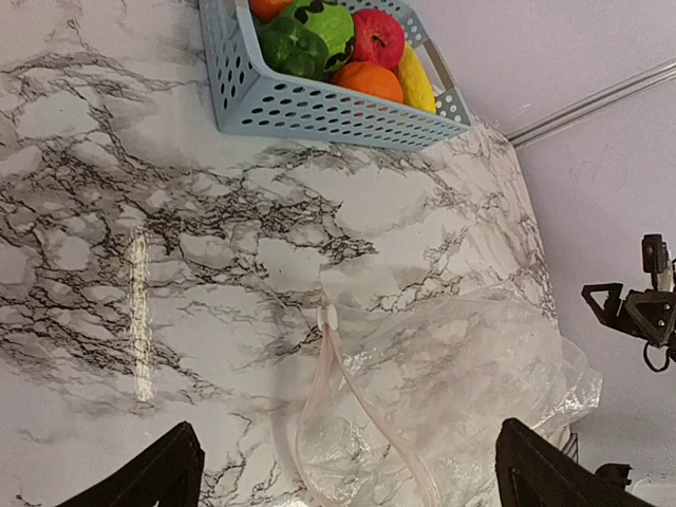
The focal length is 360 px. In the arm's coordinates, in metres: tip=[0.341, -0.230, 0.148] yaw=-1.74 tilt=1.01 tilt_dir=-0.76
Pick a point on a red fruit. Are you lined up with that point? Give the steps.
Red fruit: at (378, 32)
Going straight down, the gripper lands at: (198, 409)
Error right in the picture ≈ 0.100 m
Error up in the picture ≈ 0.345 m
Picture right, in the arm's axes = (cos(yaw), sin(yaw)) = (cos(-1.74), sin(-1.74)) = (-0.168, -0.986)
Picture up, in the arm's axes = (-sin(yaw), cos(yaw)) = (0.986, -0.168)
Move = error right × picture right + error up × picture up = 0.100 × (-0.168, -0.986) + 0.345 × (0.986, -0.168) = (0.323, -0.157) m
Goal = tip + move = (0.341, -0.230) + (0.323, -0.157) = (0.664, -0.387) m
Length of the move = √(0.323² + (-0.157)²) = 0.359 m
Lined up (within 0.02 m)? 0.359 ≥ 0.02, so no
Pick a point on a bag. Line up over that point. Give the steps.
Bag: at (414, 393)
Going straight down, the gripper lands at: (198, 409)
Error right in the picture ≈ 0.206 m
Error up in the picture ≈ 0.008 m
Picture right, in the arm's axes = (cos(yaw), sin(yaw)) = (cos(-1.74), sin(-1.74)) = (-0.168, -0.986)
Picture up, in the arm's axes = (-sin(yaw), cos(yaw)) = (0.986, -0.168)
Move = error right × picture right + error up × picture up = 0.206 × (-0.168, -0.986) + 0.008 × (0.986, -0.168) = (-0.027, -0.204) m
Goal = tip + move = (0.341, -0.230) + (-0.027, -0.204) = (0.314, -0.434) m
Length of the move = √((-0.027)² + (-0.204)²) = 0.206 m
Lined up to begin with (within 0.02 m)? 0.206 ≥ 0.02, so no
